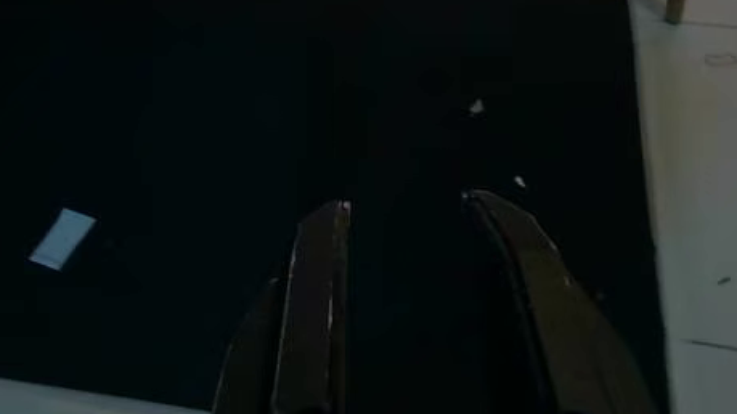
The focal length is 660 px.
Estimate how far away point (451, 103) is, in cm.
99.4
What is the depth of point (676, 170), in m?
0.891
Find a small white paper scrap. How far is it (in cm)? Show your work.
Location: (71, 225)
Edge pixels: (44, 265), (79, 214)
Apparent size = √((79 − 44)² + (265 − 214)²) = 62 px
True size ≈ 8.1 cm
Depth = focal length × true size ÷ apparent size = 660 × 8.1 ÷ 62 = 86.2 cm
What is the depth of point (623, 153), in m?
0.913
